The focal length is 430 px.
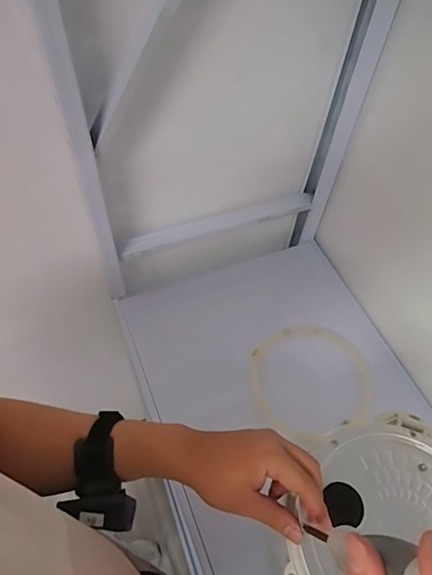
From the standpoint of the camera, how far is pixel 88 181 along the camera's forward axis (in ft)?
2.00

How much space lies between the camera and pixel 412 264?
2.388ft

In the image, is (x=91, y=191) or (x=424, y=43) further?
(x=91, y=191)

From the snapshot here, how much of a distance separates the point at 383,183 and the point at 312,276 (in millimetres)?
232

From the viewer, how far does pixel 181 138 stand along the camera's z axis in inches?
23.43

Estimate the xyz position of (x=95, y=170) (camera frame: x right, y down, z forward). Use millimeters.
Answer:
(-169, -165, 598)

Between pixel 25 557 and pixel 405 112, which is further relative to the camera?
pixel 405 112

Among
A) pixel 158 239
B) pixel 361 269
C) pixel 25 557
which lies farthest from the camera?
pixel 361 269

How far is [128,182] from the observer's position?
24.84 inches

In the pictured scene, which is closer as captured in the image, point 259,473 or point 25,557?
point 25,557

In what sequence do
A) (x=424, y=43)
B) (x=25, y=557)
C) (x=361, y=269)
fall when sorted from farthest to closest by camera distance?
(x=361, y=269) > (x=424, y=43) > (x=25, y=557)

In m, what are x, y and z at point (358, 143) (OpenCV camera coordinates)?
(0.217, -0.219, 0.648)

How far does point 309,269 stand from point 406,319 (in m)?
0.20

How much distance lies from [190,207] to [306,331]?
0.29m

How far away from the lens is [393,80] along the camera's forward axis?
1.852ft

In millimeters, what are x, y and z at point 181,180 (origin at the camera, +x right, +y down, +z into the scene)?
(-54, -167, 667)

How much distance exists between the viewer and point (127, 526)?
40.1cm

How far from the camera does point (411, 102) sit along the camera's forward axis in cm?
58.2

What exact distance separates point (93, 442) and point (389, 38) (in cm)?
57.8

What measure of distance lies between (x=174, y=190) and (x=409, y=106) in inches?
14.07

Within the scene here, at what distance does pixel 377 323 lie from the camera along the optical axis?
0.79m

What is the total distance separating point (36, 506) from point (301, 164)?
616 millimetres

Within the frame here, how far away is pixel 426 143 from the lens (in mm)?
619
